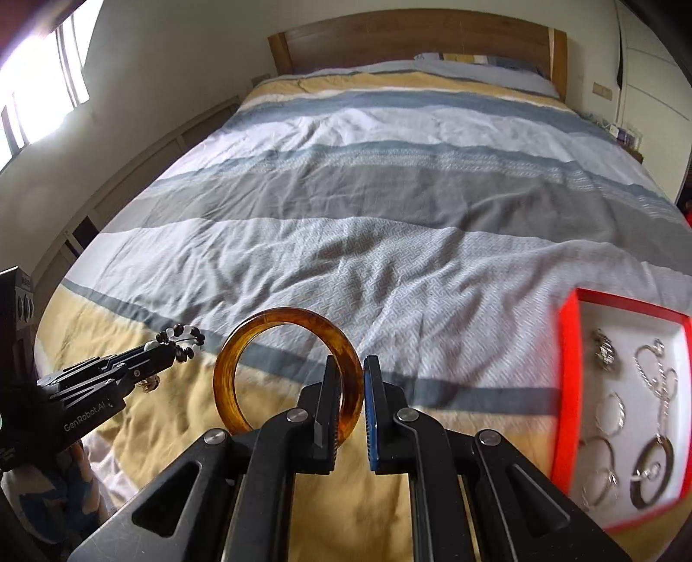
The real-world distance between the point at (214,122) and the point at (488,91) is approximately 176.0 cm.
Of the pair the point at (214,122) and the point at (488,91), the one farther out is the point at (214,122).
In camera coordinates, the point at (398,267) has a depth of 26.7 cm.
